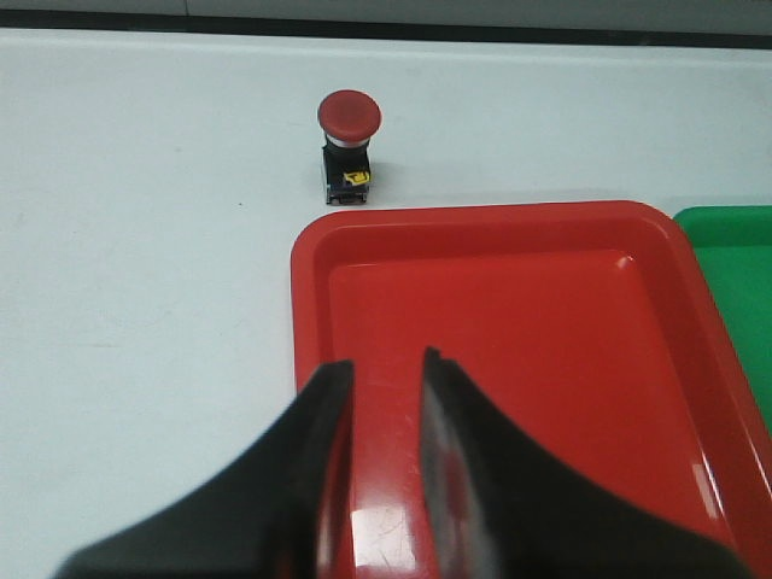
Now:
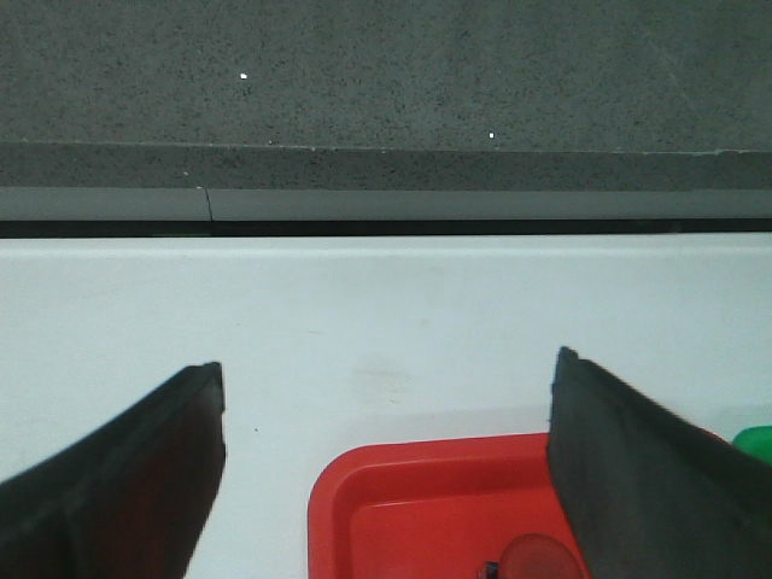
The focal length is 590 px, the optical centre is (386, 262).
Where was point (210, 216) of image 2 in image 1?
[186, 11]
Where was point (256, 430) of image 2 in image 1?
[241, 204]
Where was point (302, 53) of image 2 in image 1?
out of view
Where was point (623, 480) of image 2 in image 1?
on the gripper
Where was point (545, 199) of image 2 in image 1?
[521, 1]
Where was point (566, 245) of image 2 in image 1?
[538, 53]
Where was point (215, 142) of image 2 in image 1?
out of view
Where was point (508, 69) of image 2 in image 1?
out of view
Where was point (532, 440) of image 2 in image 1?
[495, 210]
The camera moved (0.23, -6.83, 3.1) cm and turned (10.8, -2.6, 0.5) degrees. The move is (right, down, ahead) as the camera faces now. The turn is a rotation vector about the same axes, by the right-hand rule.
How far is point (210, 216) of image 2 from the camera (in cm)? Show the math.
Match in image 1: (186, 11)
Lens distortion: small
With the camera's turn undone = (186, 11) rotated by (-10.8, 2.6, -0.5) degrees = (224, 138)
Shift in y = 138 − 216 = -78 px
Pixels from centre = 138 − 262 = -124 px
Depth = (focal length × move down − pixels from centre × move ahead) / shift = (590 × (-6.83) − (-124) × 3.1) / (-78) = (-4029.7 − (-384.4)) / (-78) = -3645.3 / (-78) = 46.7 cm
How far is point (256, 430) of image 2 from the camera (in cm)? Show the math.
Match in image 1: (241, 204)
Lens distortion: small
With the camera's turn undone = (241, 204) rotated by (-10.8, 2.6, -0.5) degrees = (269, 317)
Shift in y = 317 − 430 = -113 px
Pixels from centre = 317 − 262 = 55 px
Depth = (focal length × move down − pixels from centre × move ahead) / shift = (590 × (-6.83) − 55 × 3.1) / (-113) = (-4029.7 − 170.5) / (-113) = -4200.2 / (-113) = 37.2 cm
